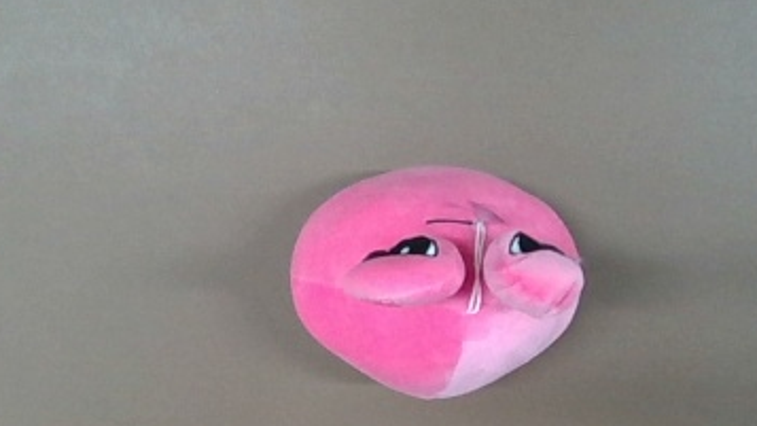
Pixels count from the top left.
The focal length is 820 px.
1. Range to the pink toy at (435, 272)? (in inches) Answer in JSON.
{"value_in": 16}
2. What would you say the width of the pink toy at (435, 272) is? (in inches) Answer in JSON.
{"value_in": 6}
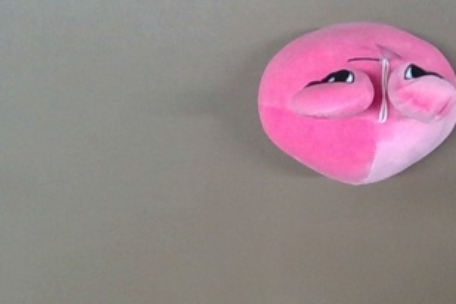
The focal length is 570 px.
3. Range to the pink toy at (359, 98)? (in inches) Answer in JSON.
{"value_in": 16}
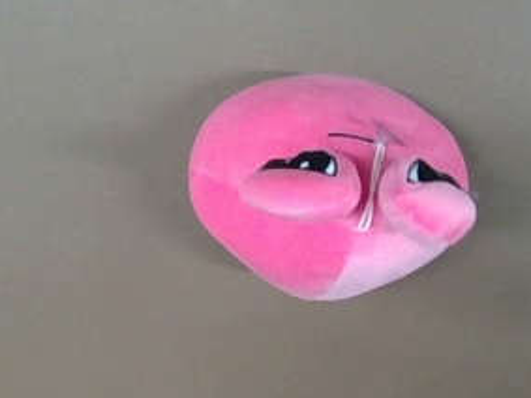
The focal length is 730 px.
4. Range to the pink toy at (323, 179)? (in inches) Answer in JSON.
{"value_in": 14}
